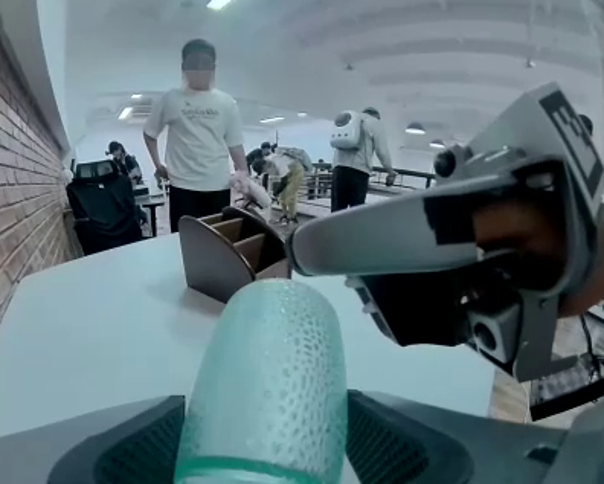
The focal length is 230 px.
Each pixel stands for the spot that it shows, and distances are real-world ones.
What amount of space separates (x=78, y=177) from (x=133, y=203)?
0.467 m

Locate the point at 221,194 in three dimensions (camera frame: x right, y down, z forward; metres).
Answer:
(-0.441, -0.277, 1.251)

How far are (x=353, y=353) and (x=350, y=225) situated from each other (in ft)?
0.689

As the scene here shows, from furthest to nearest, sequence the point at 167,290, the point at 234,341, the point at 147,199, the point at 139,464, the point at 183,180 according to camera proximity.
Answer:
the point at 147,199
the point at 183,180
the point at 167,290
the point at 234,341
the point at 139,464

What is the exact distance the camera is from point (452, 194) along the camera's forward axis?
8.2 centimetres

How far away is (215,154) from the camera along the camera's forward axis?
117.9 cm

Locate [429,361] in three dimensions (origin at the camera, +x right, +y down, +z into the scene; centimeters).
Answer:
(15.7, 13.4, 23.7)

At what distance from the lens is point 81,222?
3.628 feet

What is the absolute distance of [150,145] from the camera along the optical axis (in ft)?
3.708

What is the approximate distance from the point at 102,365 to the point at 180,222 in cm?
22.3

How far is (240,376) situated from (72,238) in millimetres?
2030

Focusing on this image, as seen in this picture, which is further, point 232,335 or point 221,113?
point 221,113

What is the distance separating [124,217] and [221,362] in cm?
186.4

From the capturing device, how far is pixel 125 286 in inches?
12.97

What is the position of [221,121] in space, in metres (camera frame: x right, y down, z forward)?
(-0.406, -0.665, 1.159)

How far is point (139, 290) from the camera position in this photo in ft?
1.051

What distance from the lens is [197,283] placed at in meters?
0.332

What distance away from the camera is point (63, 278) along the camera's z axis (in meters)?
0.332

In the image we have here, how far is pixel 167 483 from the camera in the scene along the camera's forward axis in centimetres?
4.3

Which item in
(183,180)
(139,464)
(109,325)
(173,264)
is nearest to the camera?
(139,464)

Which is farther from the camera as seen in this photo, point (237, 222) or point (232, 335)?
point (237, 222)

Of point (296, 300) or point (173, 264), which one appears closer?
point (296, 300)

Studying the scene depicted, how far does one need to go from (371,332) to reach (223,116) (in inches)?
50.55
